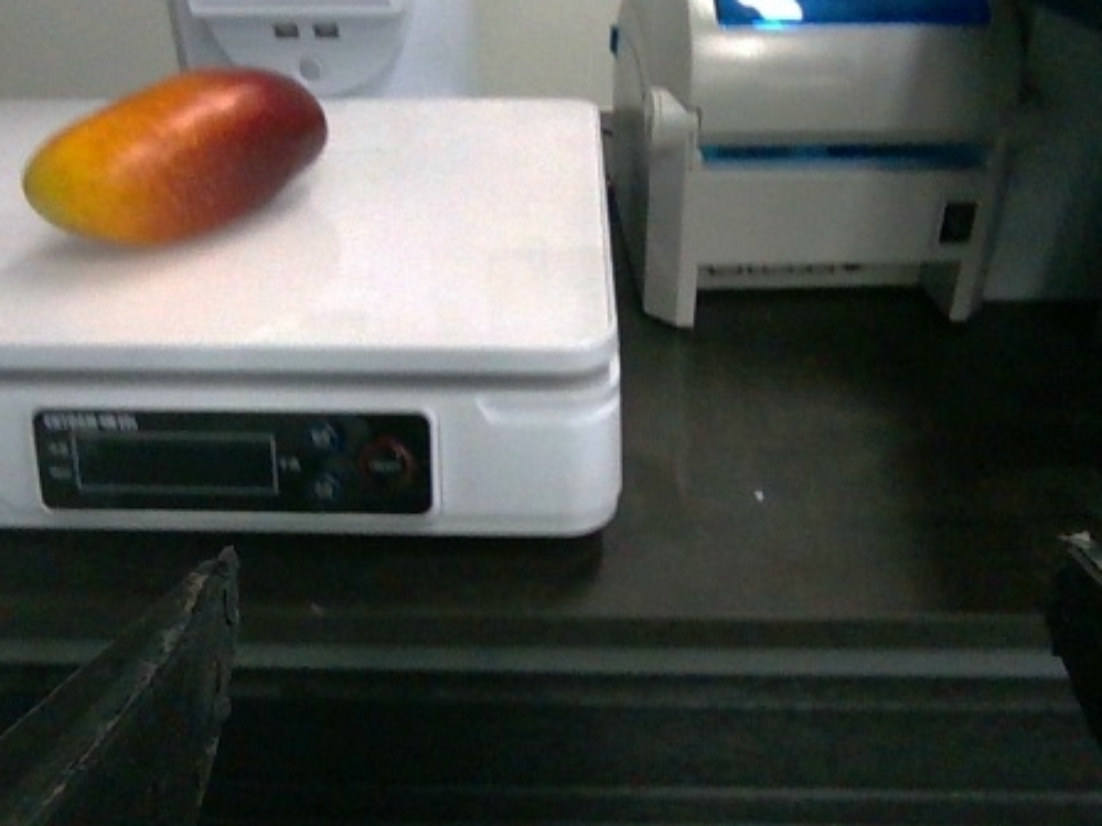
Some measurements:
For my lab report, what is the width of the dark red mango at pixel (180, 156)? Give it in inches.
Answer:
2.2
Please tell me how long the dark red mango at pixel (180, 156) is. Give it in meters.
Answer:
0.114
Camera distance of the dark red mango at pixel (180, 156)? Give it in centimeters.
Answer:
35.8
